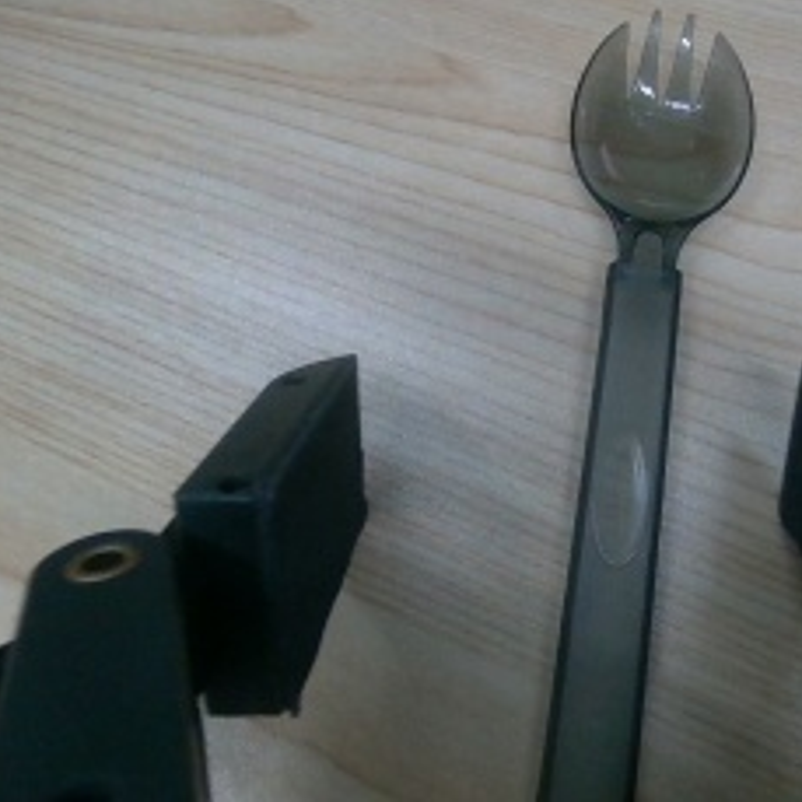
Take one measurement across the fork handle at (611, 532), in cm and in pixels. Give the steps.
Actual size ≈ 1.1 cm
Edge pixels: (576, 528), (656, 538)
Size in the image = sqrt((656 - 576)^2 + (538 - 528)^2) = 81 px
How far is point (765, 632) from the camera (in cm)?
10.0
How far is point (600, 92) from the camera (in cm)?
13.2
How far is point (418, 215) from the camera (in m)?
0.130
